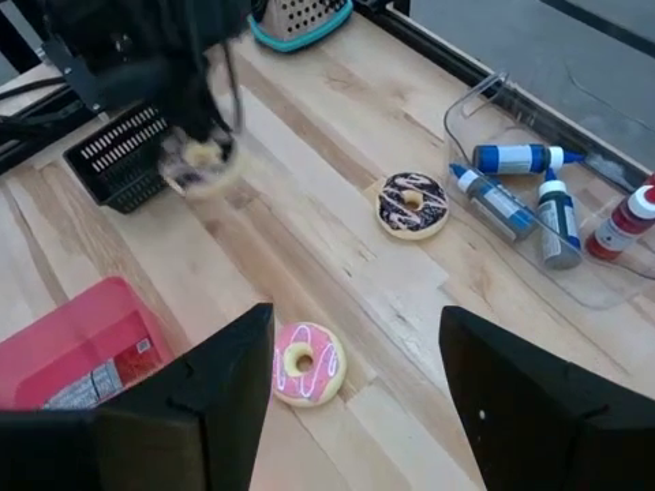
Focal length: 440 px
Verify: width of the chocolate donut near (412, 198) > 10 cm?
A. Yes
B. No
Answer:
B.
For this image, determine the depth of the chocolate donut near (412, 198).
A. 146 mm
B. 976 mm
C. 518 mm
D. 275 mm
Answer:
C.
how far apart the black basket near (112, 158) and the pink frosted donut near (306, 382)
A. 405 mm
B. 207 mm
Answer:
A.
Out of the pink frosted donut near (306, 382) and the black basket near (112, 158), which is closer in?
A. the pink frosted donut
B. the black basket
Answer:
A.
